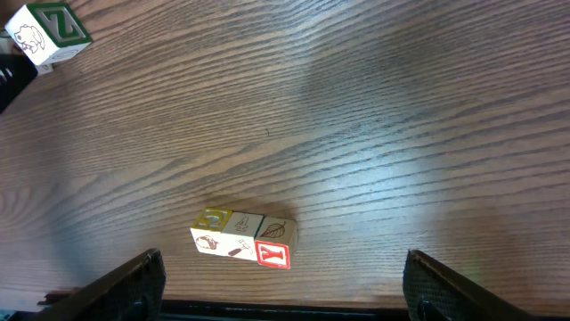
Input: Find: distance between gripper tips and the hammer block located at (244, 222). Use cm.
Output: 16.9 centimeters
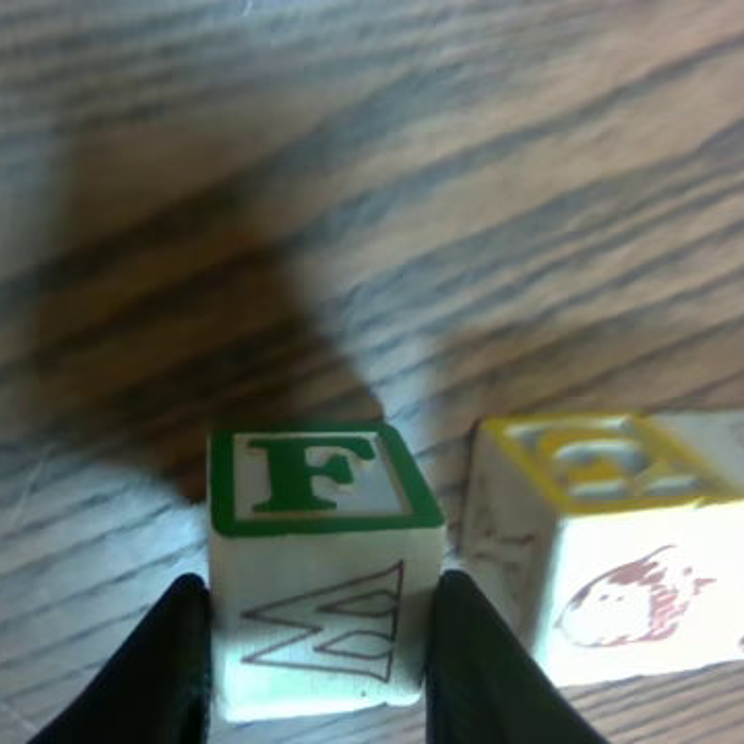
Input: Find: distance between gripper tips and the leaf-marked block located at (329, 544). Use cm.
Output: 1.9 centimeters
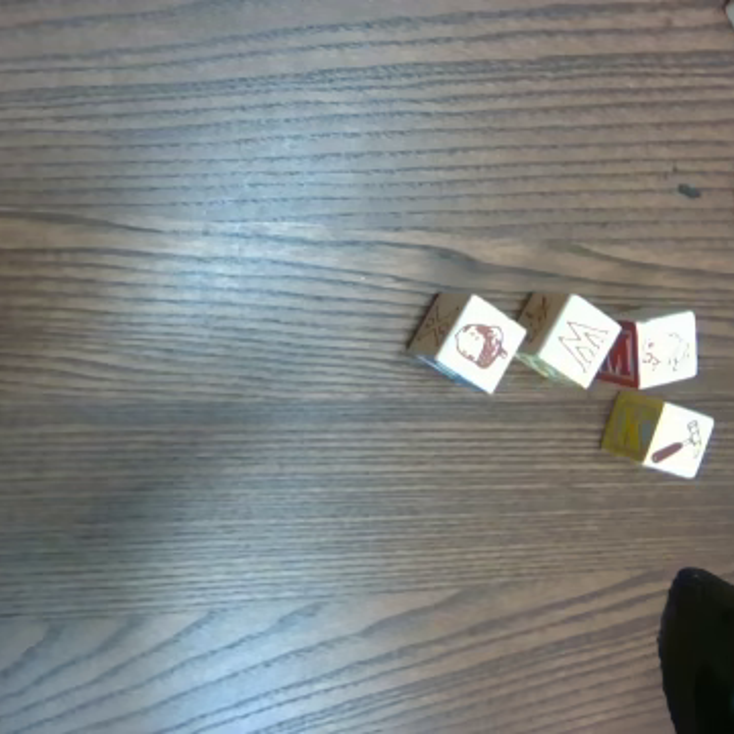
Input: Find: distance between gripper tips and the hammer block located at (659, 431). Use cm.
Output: 25.3 centimeters
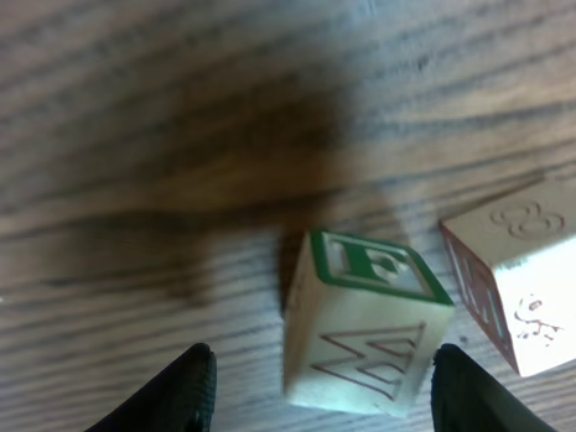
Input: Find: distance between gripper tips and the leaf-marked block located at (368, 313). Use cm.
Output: 2.5 centimeters
